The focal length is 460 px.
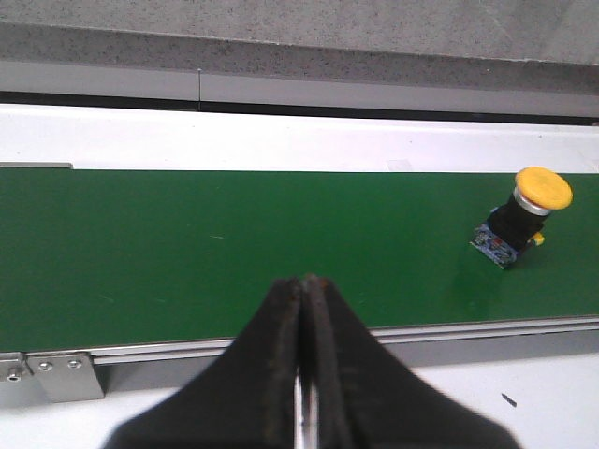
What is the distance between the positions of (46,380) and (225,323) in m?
0.110

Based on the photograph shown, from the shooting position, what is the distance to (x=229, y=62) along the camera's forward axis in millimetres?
484

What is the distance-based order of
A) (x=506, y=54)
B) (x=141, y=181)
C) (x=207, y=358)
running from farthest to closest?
(x=506, y=54) > (x=141, y=181) > (x=207, y=358)

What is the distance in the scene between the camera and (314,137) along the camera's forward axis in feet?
1.753

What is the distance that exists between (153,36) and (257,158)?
157 millimetres

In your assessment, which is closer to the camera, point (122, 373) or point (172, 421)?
point (172, 421)

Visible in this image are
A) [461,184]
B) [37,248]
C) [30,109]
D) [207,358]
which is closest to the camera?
[37,248]

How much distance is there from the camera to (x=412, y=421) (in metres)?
0.062

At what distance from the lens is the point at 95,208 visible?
33.6 centimetres

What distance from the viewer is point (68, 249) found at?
1.013 feet

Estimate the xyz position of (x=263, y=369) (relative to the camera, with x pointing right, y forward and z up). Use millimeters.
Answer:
(-6, 75, -27)

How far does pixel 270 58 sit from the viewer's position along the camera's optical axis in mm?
488

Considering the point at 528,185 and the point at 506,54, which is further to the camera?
the point at 506,54

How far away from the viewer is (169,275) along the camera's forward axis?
1.005 feet

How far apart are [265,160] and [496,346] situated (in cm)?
28.3

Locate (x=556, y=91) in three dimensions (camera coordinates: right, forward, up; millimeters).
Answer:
(317, 574, 140)

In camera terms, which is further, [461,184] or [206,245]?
[461,184]

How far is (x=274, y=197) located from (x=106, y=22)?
252 mm

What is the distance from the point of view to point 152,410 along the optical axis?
64 mm

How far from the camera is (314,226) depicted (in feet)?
1.164

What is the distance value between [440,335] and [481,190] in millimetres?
150

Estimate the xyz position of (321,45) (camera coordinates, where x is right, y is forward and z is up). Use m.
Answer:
(0.022, 0.486, 0.168)

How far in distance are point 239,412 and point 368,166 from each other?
0.464m
